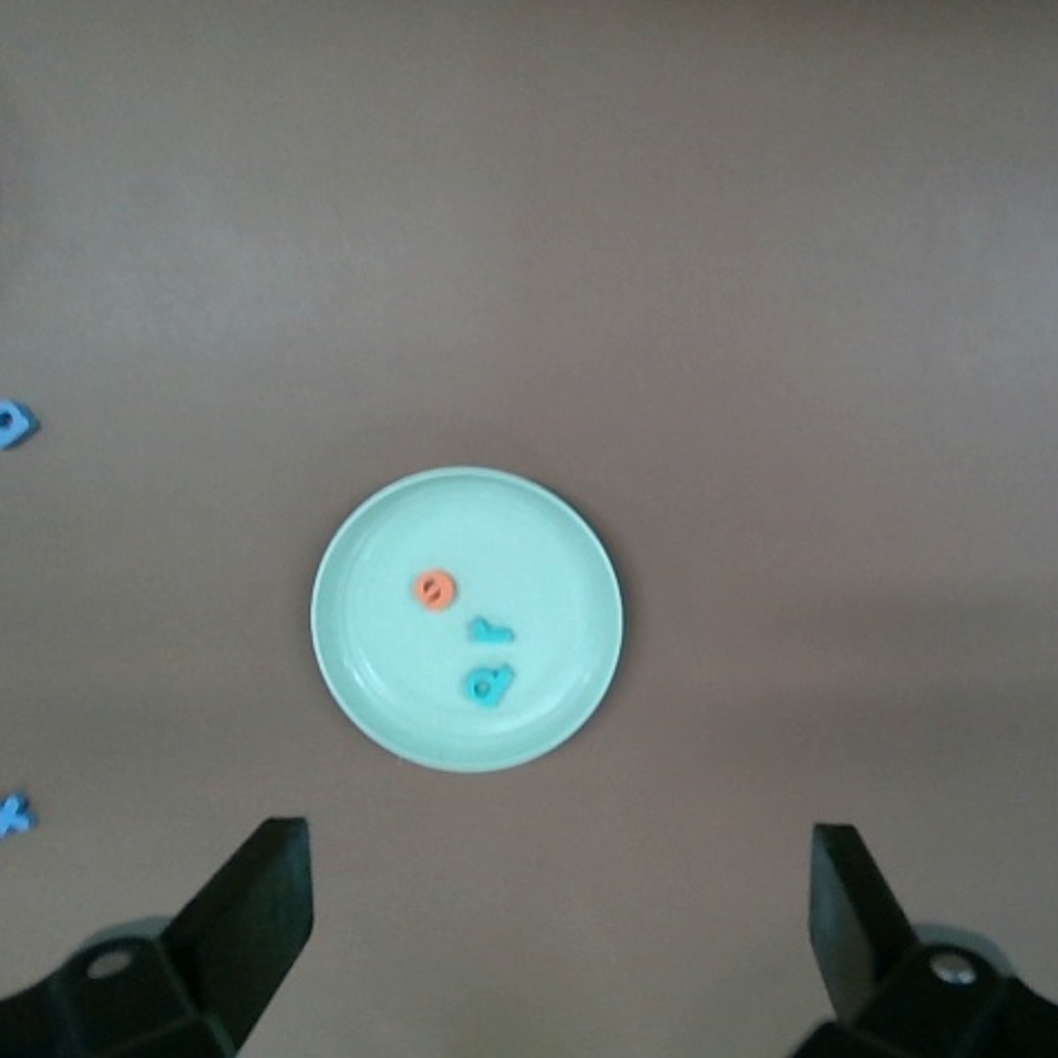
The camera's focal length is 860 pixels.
In the real world, how wide is the plate near (466, 600)?
Options: 0.905 m | 0.424 m | 0.198 m | 0.093 m
Answer: 0.198 m
